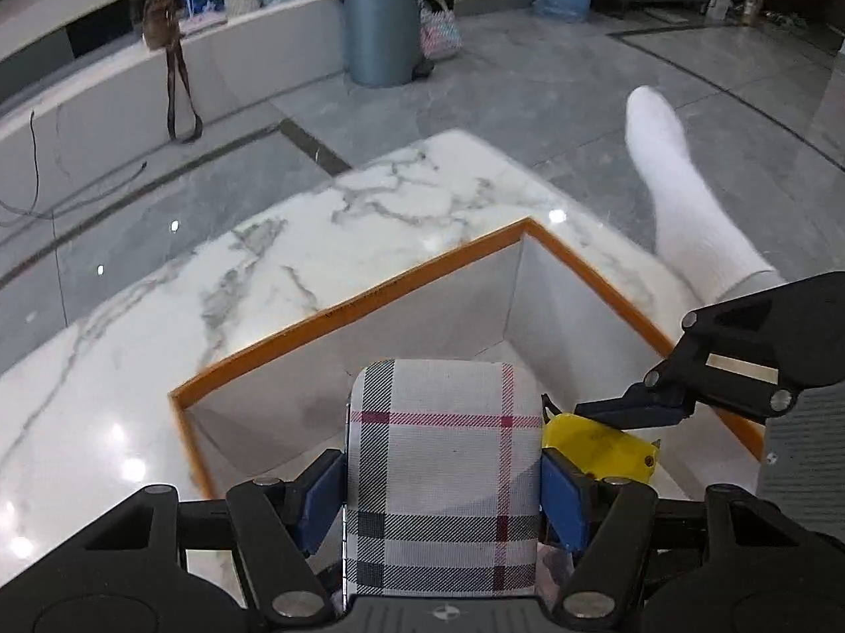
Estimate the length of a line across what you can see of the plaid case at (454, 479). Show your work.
Actual size ≈ 5.5 cm
Opposite edges: (347, 477), (538, 481)
Size in pixels = √((538 − 347)² + (481 − 477)²) = 191 px
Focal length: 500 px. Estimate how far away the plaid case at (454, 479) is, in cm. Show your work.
Depth = focal length × actual size ÷ size in pixels = 500 × 5.5 ÷ 191 = 14.4 cm
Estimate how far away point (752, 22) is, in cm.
258.3
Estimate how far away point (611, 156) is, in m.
1.26
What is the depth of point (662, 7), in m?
2.40
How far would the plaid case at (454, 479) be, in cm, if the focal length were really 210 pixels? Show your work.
Depth = focal length × actual size ÷ size in pixels = 210 × 5.5 ÷ 191 = 6.0 cm
